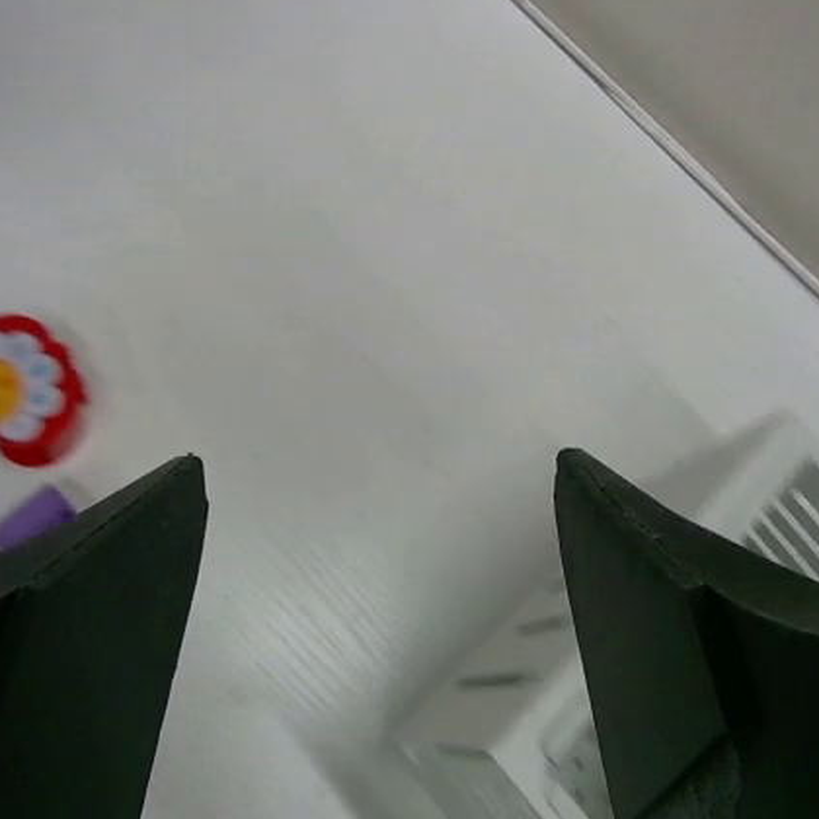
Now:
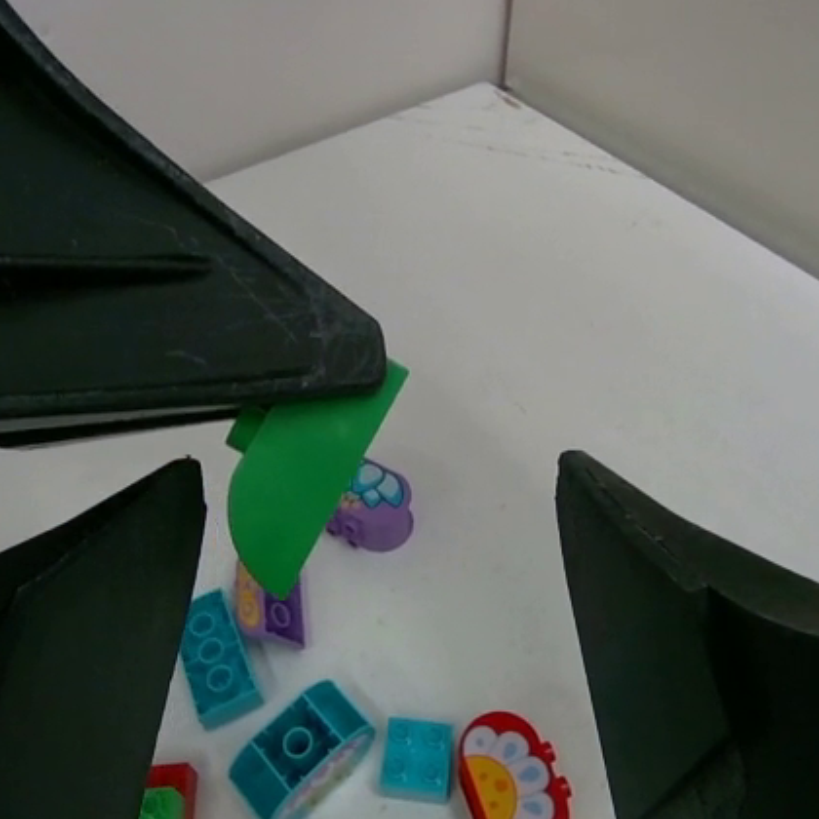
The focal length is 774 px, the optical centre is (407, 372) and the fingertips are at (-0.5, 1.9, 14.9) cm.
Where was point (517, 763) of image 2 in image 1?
[26, 361]
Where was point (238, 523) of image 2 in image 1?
out of view
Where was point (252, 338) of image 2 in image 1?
out of view
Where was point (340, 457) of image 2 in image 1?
out of view
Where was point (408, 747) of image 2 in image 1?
out of view
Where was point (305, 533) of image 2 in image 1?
out of view
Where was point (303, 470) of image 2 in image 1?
out of view
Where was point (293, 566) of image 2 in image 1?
out of view
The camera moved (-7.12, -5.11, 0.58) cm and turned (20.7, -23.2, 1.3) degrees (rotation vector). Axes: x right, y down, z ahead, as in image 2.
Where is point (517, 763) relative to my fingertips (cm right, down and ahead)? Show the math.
In image 1: (26, 361)
Lens distortion: small
Corrected for the turn = (26, 361) rotated by (-20.7, 23.2, -1.3) degrees = (361, 646)
Shift in x = 361 - 517 = -156 px
Pixels from centre = 361 - 407 = -46 px
Depth = (focal length * move right - pixels from centre * move ahead) / shift = (774 * (-7.12) - (-46) * 0.58) / (-156) = (-5510.88 - (-26.68)) / (-156) = -5484.2 / (-156) = 35.2 cm
Right of the camera ≈ 5.0 cm
Down from the camera ≈ 18.0 cm
Offset = (right, down, depth) - fingertips = (5.0, 18.0, 35.2) - (-0.5, 1.9, 14.9) = (5.5, 16.1, 20.3) cm
Would closing now pinch that exact spot? no
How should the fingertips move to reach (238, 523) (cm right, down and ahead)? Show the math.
In image 1: out of view, so can't triangulate
Depth ≈ 13.5 cm
Right of the camera = (x - centre x) * depth / focal length = (238 - 407) * 13.5 / 774 = -2.9 cm
Down from the camera = (y - centre y) * depth / focal length = (523 - 372) * 13.5 / 774 = 2.6 cm
Offset = (right, down, depth) - fingertips = (-2.9, 2.6, 13.5) - (-0.5, 1.9, 14.9) = (-2.4, 0.7, -1.4) cm
Would closing now pinch that exact spot? maybe
